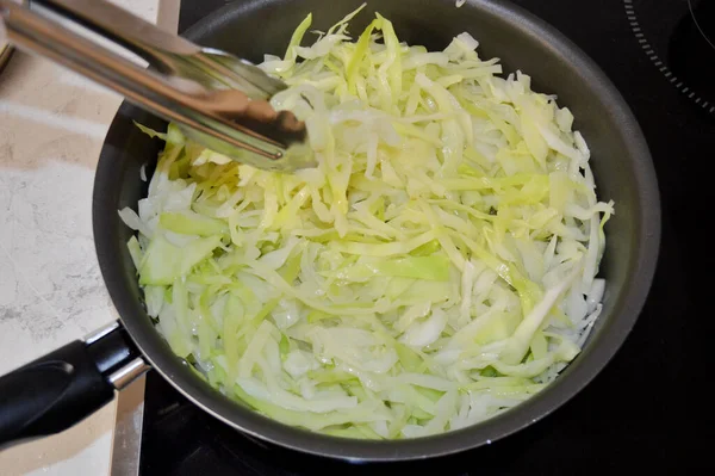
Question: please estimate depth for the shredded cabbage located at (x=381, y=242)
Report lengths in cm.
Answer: 50.3 cm.

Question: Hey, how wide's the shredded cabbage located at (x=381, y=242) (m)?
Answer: 0.225 m.

